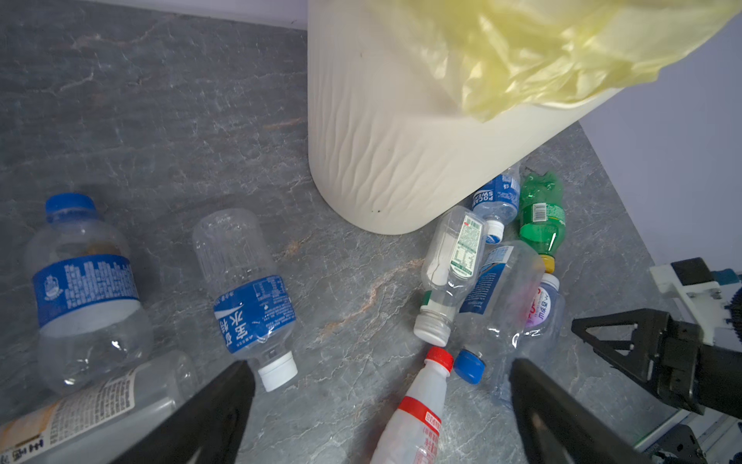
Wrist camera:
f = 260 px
Lateral offset direction of the blue cap near column 70, row 203 relative to the TCP: left or right?
A) left
B) right
Answer: A
Give the along-axis distance from the fingertip plane to the blue cap near column 70, row 203.
A) 54.4 centimetres
B) 8.7 centimetres
C) 16.1 centimetres
D) 29.6 centimetres
Answer: C
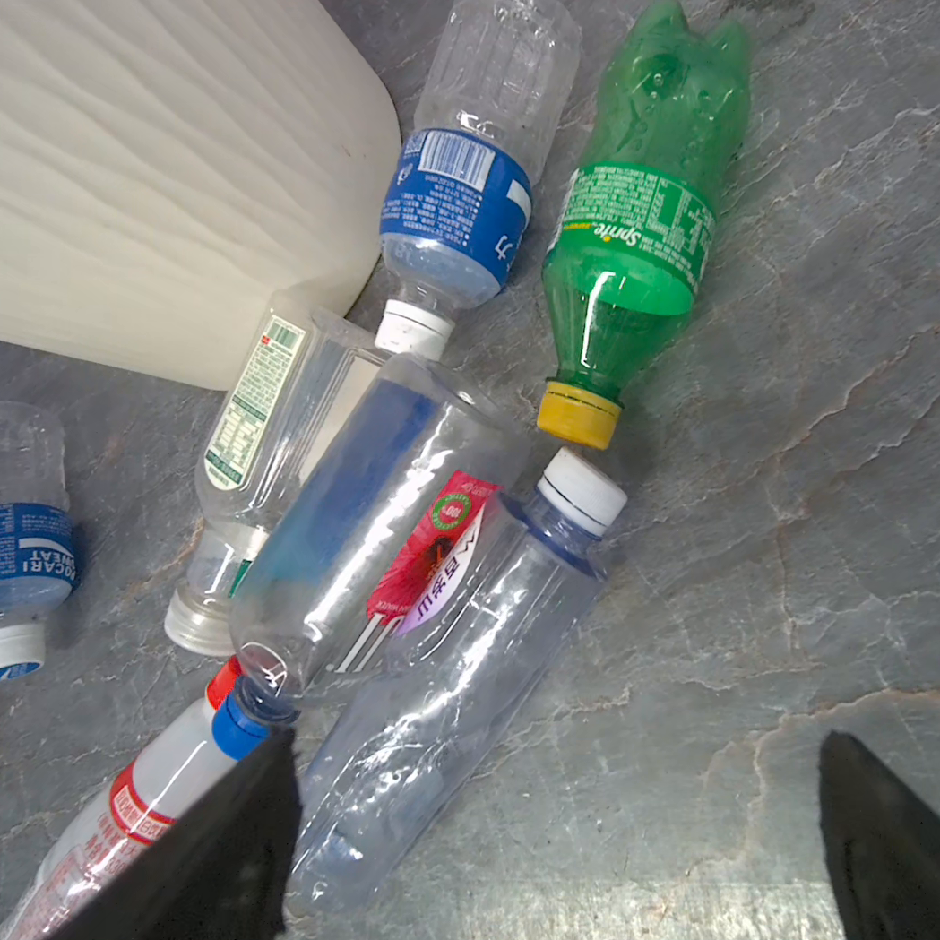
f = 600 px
Lateral offset direction of the yellow cap relative to the TCP: left or right?
A) right
B) left
Answer: A
Give the along-axis distance from the fingertip plane to the red-and-white bottle near column 133, row 809.
A) 21.2 centimetres
B) 11.1 centimetres
C) 5.9 centimetres
D) 40.2 centimetres
Answer: B
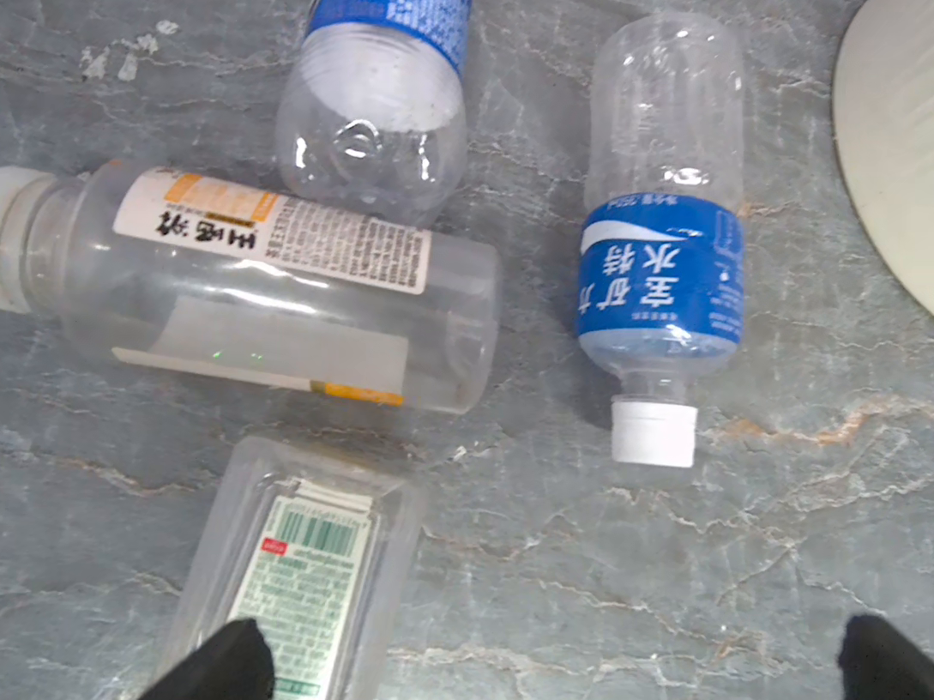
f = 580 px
Lateral offset direction of the white cap near column 655, row 433 relative to the TCP: left or right?
A) left
B) right
Answer: B
Give the along-axis distance from the fingertip plane to the white-orange label near column 300, row 236.
A) 2.5 centimetres
B) 21.1 centimetres
C) 10.4 centimetres
D) 5.1 centimetres
Answer: C
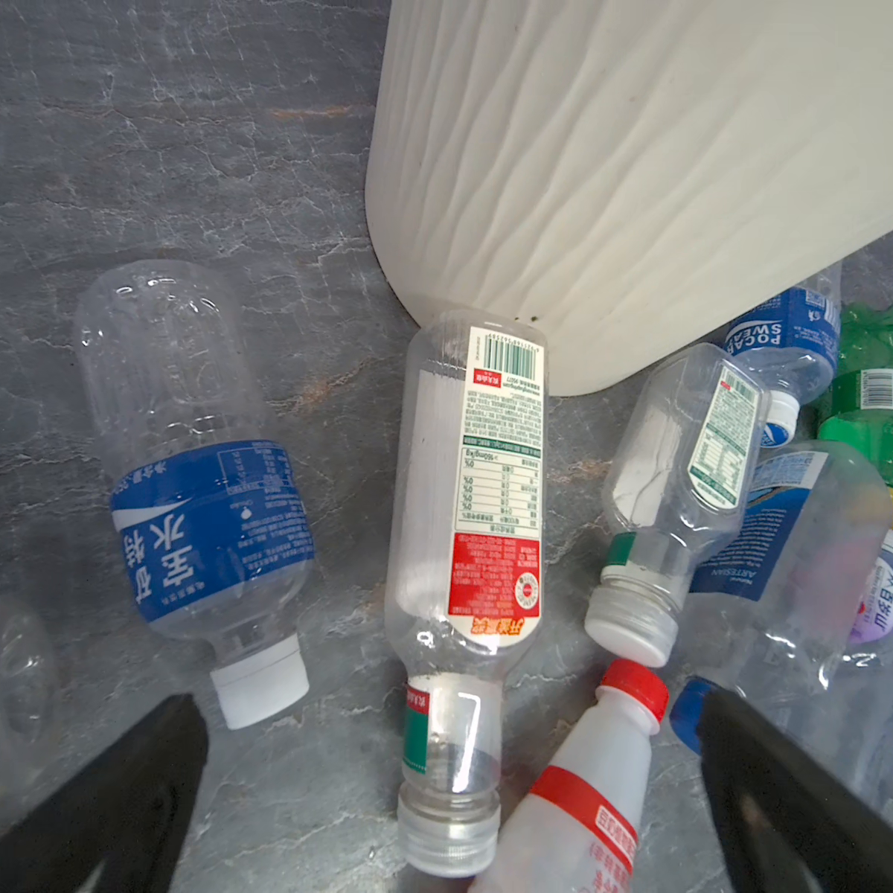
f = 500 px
Lateral offset direction of the red-labelled bottle near column 479, row 502 relative to the TCP: left or right?
A) left
B) right
Answer: B
Give the along-axis distance from the fingertip plane to the red-labelled bottle near column 479, row 502.
A) 6.1 centimetres
B) 10.7 centimetres
C) 3.4 centimetres
D) 18.8 centimetres
Answer: B
